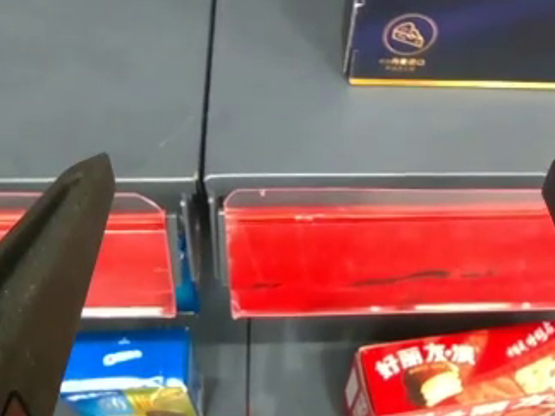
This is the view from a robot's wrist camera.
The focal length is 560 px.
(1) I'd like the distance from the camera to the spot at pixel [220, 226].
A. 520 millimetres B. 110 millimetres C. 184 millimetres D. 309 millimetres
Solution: C
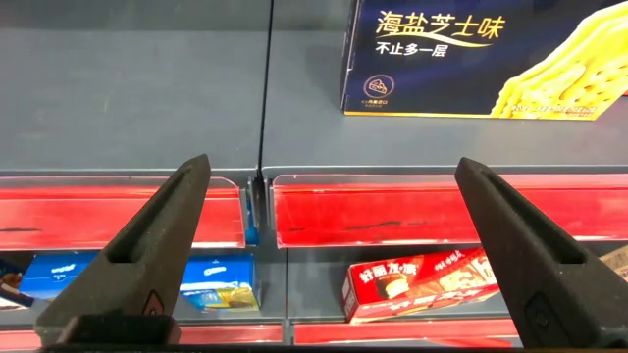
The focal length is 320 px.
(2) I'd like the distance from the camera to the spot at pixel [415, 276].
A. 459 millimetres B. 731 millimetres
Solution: A
